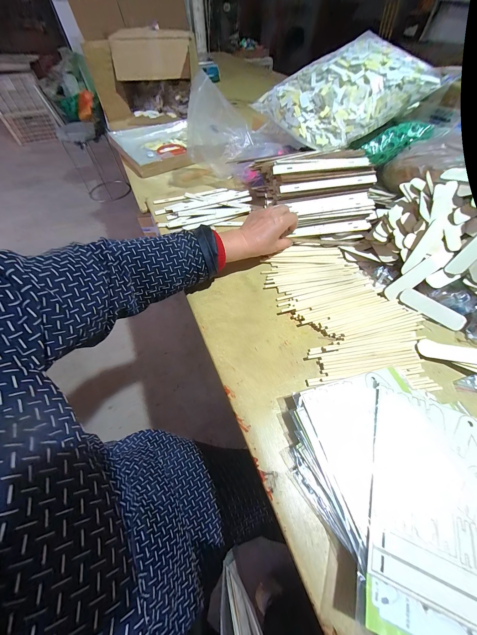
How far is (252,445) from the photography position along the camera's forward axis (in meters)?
0.274

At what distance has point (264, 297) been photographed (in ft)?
1.330

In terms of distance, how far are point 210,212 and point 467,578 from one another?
2.095 feet

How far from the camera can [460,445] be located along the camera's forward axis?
9.65 inches

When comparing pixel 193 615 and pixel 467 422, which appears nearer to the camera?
pixel 467 422

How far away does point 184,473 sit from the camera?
393 mm

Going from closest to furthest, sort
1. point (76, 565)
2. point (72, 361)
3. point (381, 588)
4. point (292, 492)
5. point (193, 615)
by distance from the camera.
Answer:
1. point (76, 565)
2. point (381, 588)
3. point (292, 492)
4. point (193, 615)
5. point (72, 361)

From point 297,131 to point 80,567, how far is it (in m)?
0.736

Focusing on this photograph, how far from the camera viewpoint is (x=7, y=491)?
12.4cm

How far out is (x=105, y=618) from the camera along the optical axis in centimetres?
13.9

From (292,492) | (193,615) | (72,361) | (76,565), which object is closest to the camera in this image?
(76,565)

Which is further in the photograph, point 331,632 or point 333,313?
point 333,313

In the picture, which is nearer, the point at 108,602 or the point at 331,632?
the point at 108,602

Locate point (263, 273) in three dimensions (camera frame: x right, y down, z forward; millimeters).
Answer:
(49, -87, 435)

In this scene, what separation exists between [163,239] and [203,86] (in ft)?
1.161

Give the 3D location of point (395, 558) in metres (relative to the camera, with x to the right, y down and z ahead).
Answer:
(0.141, 0.216, 0.198)

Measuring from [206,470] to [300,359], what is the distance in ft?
0.887

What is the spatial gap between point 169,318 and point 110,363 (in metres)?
0.356

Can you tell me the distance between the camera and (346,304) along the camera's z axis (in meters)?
0.381

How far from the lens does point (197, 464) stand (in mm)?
406

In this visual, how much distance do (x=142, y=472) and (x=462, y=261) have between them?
63.4 centimetres

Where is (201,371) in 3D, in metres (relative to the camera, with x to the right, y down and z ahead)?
(-0.180, 0.260, 1.072)

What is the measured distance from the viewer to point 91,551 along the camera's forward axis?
0.145 m
